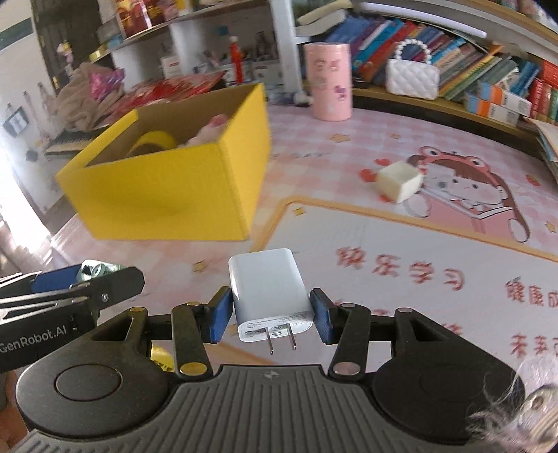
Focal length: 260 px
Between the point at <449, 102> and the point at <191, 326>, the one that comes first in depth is the point at <191, 326>.
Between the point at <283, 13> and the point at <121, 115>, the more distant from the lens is the point at <121, 115>.
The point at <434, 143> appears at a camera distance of 40.4 centimeters.
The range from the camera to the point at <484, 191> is 29.5 centimeters.
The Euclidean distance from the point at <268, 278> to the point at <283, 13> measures 61.5 centimeters.
